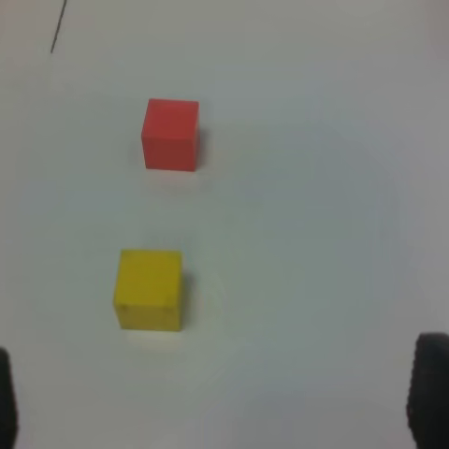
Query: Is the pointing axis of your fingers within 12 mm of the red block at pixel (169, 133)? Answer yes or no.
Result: No
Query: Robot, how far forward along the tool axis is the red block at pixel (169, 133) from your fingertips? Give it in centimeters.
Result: 33.3 cm
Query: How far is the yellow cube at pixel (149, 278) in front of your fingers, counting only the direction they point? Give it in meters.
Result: 0.227 m
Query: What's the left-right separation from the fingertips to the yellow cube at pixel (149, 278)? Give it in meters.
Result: Left 0.020 m
